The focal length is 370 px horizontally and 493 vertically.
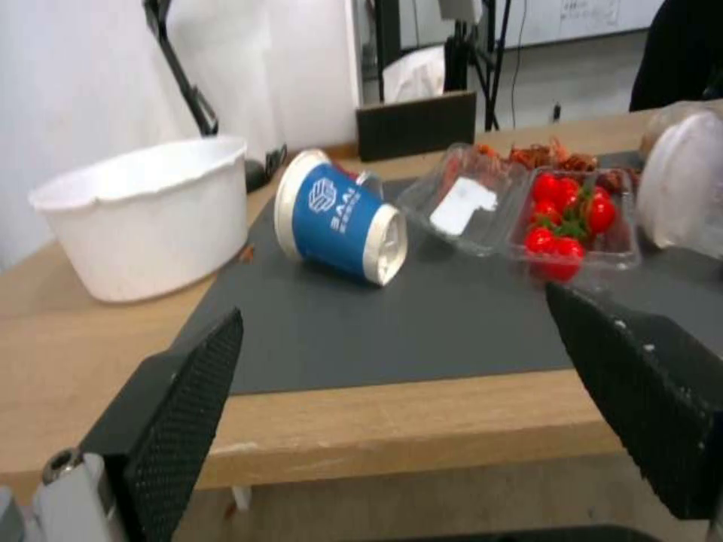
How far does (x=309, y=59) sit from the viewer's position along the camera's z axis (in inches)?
28.09

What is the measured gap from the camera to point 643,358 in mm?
78

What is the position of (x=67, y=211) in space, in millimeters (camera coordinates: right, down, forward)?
(-272, -46, 336)

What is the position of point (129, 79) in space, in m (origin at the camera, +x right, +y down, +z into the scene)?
(-0.492, -0.316, 0.771)

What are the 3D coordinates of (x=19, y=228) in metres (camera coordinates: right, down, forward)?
(-0.827, -0.090, 0.880)

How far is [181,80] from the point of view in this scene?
666 millimetres

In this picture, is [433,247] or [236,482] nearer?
[236,482]

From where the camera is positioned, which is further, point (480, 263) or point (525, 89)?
point (525, 89)

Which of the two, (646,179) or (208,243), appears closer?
(646,179)

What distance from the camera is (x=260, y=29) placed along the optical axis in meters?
0.74

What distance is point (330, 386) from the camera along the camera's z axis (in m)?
0.26

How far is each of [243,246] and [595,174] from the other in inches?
17.08

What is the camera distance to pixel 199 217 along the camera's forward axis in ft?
1.25

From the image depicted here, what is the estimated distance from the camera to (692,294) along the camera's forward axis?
0.28m

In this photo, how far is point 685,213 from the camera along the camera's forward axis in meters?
0.31

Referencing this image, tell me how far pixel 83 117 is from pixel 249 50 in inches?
15.38

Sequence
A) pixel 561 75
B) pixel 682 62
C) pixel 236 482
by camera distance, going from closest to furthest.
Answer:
pixel 236 482 < pixel 682 62 < pixel 561 75

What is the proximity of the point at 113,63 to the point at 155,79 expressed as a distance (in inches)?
3.35

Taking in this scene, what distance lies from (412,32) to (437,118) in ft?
6.94

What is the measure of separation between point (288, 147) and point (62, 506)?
30.18 inches

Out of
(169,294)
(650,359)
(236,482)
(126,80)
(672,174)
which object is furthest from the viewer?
(126,80)

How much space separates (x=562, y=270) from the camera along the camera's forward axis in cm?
29.8

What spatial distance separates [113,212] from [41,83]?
675 millimetres
